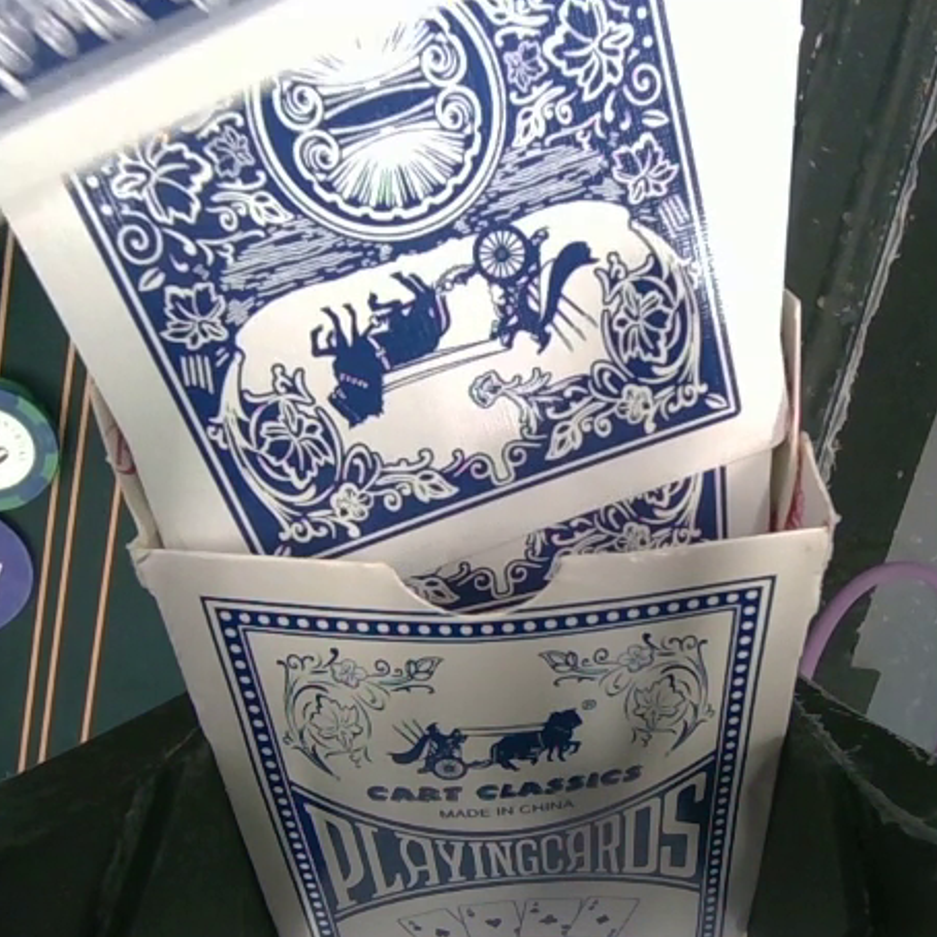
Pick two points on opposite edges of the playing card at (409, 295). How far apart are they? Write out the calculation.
Real size ≈ 6.5 cm
Edges: (111, 402), (789, 160)
Size in the image = √((789 − 111)² + (402 − 160)²) = 720 px
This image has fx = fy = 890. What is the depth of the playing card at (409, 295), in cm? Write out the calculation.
Distance from the camera = focal length × real size / size in the image = 890 × 6.5 / 720 = 8.0 cm
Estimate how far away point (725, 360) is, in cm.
8.8
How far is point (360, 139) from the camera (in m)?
0.07
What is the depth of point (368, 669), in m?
0.09
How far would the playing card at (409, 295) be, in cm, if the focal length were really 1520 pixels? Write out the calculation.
Distance from the camera = focal length × real size / size in the image = 1520 × 6.5 / 720 = 13.7 cm
